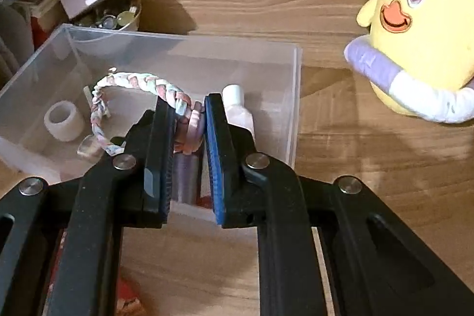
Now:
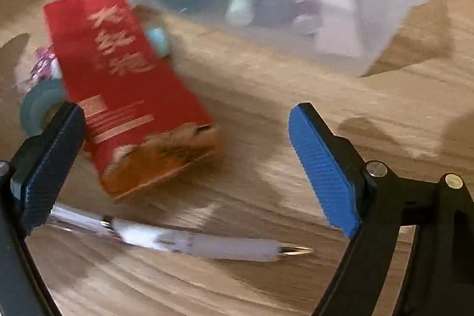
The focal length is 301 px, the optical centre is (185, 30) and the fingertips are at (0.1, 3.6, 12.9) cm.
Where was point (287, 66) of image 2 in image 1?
[199, 245]
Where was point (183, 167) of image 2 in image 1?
out of view
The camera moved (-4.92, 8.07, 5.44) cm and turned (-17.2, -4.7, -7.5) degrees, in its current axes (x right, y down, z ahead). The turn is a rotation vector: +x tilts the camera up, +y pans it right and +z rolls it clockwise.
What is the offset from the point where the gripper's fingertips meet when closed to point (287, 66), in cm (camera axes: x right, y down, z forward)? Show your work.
In image 1: (199, 245)
Lens distortion: too large to triangulate
Depth by eye ≈ 16.9 cm
Right of the camera ≈ 6.0 cm
Down from the camera ≈ 2.1 cm
From the fingertips = (right, down, depth) − fingertips = (6.0, 2.1, 16.9) − (0.1, 3.6, 12.9) = (5.9, -1.5, 4.0) cm
Is that point where the fingertips would close? no
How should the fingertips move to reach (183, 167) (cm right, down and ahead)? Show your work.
In image 1: out of view, so can't triangulate
Depth by eye ≈ 12.0 cm
Right of the camera ≈ -0.1 cm
Down from the camera ≈ 5.9 cm
From the fingertips = (right, down, depth) − fingertips = (-0.1, 5.9, 12.0) − (0.1, 3.6, 12.9) = (-0.2, 2.3, -0.9) cm
Is that point where the fingertips would close? no
